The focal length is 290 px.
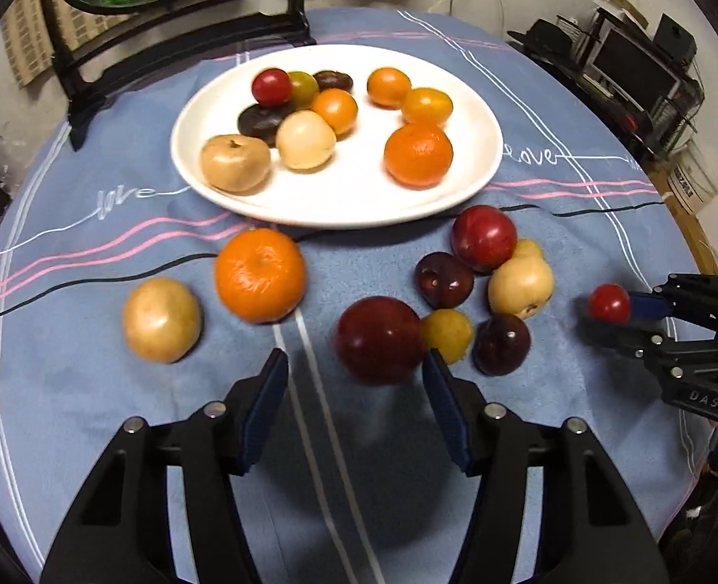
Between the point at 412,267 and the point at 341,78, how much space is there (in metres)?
0.184

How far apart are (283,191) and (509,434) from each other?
17.4cm

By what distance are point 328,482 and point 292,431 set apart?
3.1 centimetres

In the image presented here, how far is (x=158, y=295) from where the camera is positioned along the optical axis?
0.121 meters

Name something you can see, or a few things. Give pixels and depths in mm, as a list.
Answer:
- plum (378, 341): 116 mm

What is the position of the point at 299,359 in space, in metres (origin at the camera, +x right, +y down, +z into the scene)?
(-0.030, 0.034, 0.142)

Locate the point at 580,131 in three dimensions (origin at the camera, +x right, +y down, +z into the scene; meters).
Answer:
(0.291, -0.203, 0.254)

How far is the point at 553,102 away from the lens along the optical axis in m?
0.274

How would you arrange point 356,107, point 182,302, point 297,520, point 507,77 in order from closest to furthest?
point 297,520 < point 182,302 < point 356,107 < point 507,77

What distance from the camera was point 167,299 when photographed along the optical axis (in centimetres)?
12.2

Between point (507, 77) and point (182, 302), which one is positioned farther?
point (507, 77)

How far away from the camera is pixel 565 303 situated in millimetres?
164

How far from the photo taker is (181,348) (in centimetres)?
12.6

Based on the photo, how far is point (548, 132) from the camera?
24.1cm

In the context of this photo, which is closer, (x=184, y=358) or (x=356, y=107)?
(x=184, y=358)

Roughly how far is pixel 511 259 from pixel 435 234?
52 mm

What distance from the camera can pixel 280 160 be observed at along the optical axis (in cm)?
18.5

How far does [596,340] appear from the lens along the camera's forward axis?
0.500 feet
